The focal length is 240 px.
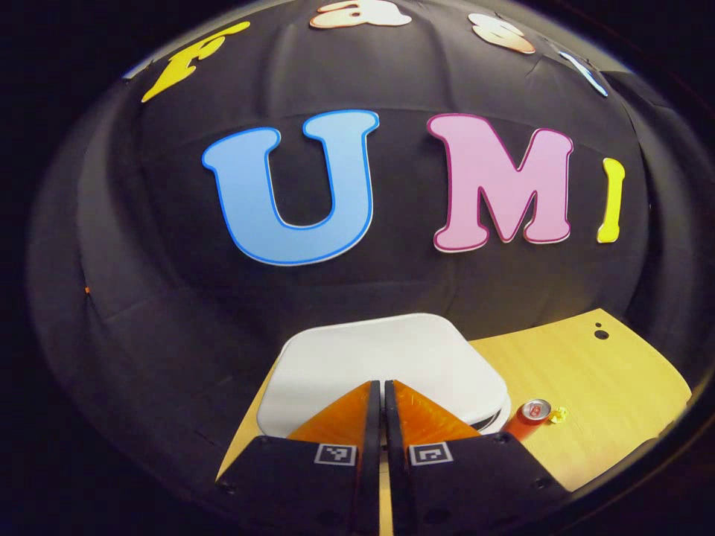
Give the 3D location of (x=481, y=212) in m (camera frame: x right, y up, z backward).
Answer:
(0.235, 0.124, -0.401)

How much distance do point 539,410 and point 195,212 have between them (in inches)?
29.27

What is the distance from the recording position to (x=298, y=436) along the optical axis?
74 millimetres

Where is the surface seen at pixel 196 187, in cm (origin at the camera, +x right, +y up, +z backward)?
(-32.1, 18.0, -36.8)

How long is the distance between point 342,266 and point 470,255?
10.23 inches

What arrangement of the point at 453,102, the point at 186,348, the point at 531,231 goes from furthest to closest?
the point at 186,348 → the point at 531,231 → the point at 453,102

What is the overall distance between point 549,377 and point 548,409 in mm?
224

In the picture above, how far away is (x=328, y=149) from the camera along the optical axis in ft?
1.160

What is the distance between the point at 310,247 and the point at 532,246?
1.554 ft

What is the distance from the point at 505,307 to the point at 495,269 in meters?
0.148

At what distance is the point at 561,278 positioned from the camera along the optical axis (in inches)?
18.22

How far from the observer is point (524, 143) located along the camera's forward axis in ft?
1.076

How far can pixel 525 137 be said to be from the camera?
0.322m

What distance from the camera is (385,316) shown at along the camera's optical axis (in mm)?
521

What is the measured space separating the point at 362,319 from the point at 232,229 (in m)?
0.352

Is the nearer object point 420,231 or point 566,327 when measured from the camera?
point 420,231

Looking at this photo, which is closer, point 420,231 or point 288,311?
point 420,231

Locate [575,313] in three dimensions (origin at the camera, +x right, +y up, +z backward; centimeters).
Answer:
(72.1, -16.6, -53.3)

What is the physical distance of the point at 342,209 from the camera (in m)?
0.401

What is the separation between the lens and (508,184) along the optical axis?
1.210 ft

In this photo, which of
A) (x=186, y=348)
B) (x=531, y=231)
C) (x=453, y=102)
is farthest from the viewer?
(x=186, y=348)

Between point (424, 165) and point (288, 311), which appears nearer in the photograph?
point (424, 165)

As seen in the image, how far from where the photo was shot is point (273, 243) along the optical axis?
0.425 m
